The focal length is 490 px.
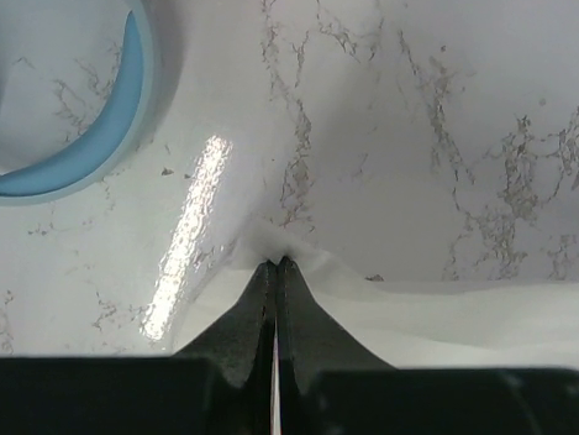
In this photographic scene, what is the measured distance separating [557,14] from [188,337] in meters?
0.35

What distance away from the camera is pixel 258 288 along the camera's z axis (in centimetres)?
11.8

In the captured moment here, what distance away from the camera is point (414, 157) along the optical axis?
34.6cm

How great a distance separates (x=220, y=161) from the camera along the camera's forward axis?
13.62 inches

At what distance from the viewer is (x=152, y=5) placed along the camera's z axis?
0.33 metres

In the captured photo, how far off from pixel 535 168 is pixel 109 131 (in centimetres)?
29.4

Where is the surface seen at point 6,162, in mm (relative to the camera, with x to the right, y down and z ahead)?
(-204, -40, 344)

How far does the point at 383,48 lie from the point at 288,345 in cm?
29.0

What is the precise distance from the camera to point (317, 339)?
0.09 m

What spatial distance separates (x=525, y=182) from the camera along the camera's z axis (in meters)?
0.35

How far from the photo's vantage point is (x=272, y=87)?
1.103 feet

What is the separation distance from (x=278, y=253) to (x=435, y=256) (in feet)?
0.38

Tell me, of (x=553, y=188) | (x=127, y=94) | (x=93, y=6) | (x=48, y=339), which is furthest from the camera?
(x=48, y=339)

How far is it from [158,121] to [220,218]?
8.1 cm

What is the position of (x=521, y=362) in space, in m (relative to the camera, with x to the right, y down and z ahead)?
(0.172, 0.107, 0.359)

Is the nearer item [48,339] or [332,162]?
[332,162]

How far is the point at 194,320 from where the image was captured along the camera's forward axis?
1.212 feet

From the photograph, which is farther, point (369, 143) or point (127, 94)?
point (369, 143)

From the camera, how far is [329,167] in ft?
1.14

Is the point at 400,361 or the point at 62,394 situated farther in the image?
the point at 400,361

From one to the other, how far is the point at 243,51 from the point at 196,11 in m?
0.04

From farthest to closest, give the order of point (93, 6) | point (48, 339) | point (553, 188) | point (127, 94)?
point (48, 339) → point (553, 188) → point (93, 6) → point (127, 94)

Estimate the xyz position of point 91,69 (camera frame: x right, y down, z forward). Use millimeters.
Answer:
(-138, -103, 333)
